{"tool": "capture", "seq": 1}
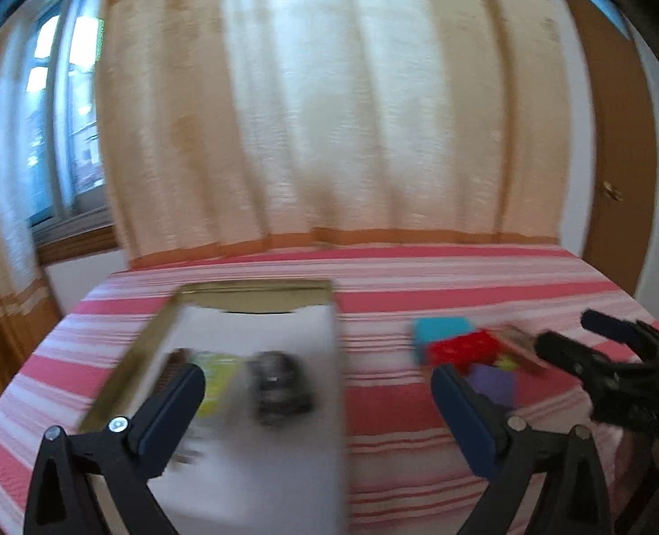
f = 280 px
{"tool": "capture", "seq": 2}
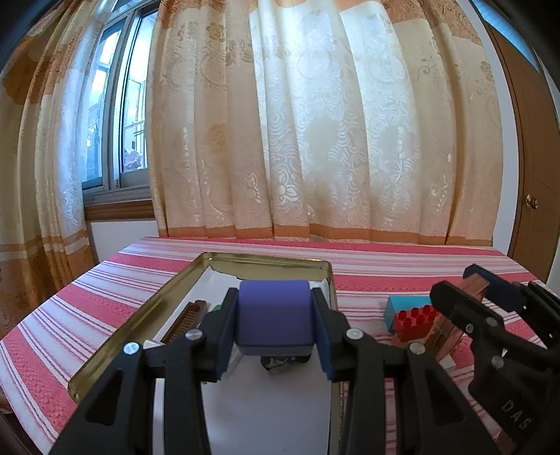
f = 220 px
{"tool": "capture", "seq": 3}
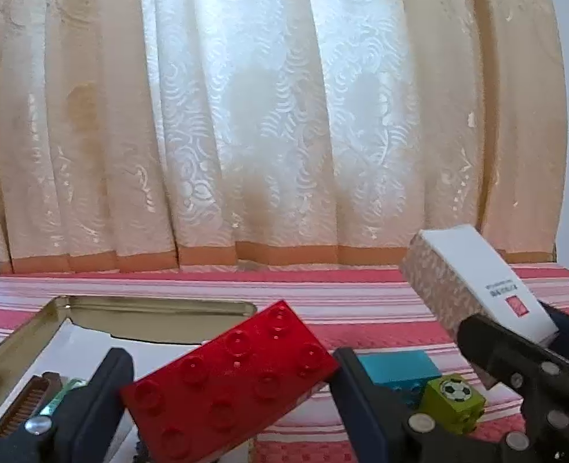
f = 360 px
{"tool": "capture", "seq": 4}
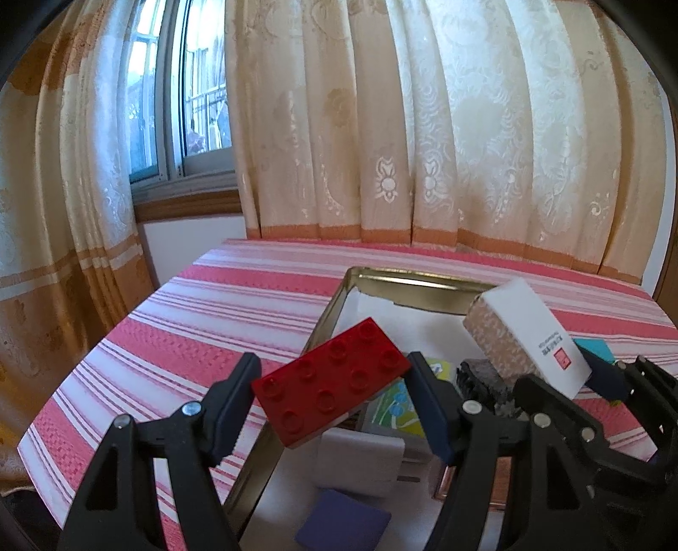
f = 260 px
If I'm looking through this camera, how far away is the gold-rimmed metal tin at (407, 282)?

0.278 meters.

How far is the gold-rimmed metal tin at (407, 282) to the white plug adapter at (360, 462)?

0.202 meters.

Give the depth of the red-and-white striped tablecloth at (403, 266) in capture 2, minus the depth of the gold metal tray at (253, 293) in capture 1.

0.067 meters.

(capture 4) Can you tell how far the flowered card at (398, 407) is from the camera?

0.153 meters.

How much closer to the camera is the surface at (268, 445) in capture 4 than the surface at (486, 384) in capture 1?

0.041 meters.

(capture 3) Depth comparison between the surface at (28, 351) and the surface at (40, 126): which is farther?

The surface at (40, 126).

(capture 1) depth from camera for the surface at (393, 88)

0.407 meters.

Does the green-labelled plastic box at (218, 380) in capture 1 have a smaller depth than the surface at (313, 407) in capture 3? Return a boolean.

True

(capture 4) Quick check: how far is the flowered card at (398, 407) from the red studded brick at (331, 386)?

0.082 meters.

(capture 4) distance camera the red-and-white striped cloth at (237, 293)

0.344 meters.

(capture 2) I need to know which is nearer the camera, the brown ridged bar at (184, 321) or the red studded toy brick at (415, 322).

The red studded toy brick.

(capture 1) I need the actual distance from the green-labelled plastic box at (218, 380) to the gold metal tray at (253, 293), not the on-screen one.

0.135 meters.

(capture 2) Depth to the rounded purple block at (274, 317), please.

0.097 meters.

